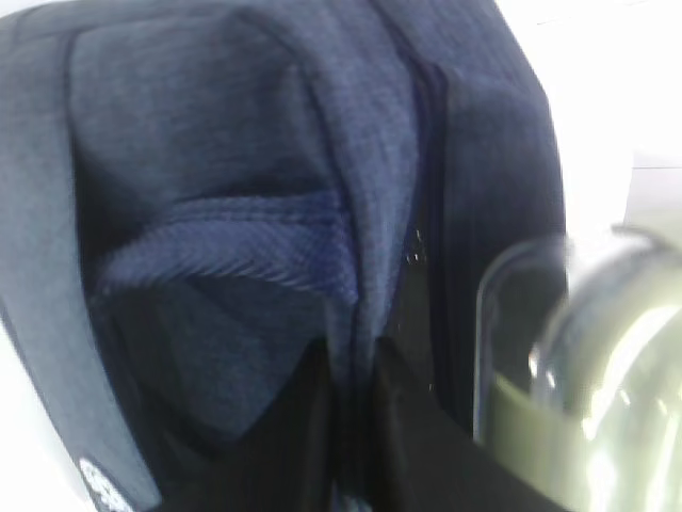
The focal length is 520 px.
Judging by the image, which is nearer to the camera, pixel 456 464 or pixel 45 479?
pixel 456 464

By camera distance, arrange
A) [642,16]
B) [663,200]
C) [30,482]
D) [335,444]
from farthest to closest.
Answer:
1. [663,200]
2. [642,16]
3. [30,482]
4. [335,444]

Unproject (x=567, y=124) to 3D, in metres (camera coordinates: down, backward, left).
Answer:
(-0.122, -0.565, -0.242)

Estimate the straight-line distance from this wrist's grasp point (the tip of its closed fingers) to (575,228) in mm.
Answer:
551

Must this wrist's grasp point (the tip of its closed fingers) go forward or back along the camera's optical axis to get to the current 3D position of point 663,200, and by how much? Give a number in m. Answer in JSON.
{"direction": "forward", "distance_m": 0.712}

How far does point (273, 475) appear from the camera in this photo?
0.068 meters

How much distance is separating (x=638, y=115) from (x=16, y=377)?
0.669 metres

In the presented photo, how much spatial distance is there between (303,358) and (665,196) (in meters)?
0.892

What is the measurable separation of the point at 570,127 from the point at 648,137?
18.1 centimetres

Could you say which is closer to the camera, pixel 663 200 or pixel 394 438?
pixel 394 438

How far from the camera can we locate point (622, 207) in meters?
0.697

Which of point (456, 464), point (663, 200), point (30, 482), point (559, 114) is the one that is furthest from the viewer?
point (663, 200)

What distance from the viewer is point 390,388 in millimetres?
93

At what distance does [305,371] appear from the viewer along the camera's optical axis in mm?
99

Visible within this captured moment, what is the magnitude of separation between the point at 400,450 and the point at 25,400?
0.213 metres

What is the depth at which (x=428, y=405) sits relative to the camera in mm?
87

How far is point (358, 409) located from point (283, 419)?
2.0 centimetres

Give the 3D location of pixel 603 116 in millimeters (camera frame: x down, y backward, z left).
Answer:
(-144, -626, -311)

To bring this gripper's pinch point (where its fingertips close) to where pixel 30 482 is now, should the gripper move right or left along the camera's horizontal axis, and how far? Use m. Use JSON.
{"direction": "left", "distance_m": 0.139}

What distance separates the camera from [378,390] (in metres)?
0.093

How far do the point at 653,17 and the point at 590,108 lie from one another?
0.481ft

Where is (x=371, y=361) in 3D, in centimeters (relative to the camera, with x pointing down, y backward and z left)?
(2.4, -10.3, -0.6)

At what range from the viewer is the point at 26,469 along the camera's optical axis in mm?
231

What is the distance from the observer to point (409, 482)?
0.219 ft

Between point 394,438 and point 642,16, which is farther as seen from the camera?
point 642,16

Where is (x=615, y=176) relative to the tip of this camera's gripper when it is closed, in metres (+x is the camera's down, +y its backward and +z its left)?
(-0.111, -0.550, -0.345)

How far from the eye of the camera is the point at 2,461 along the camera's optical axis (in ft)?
0.735
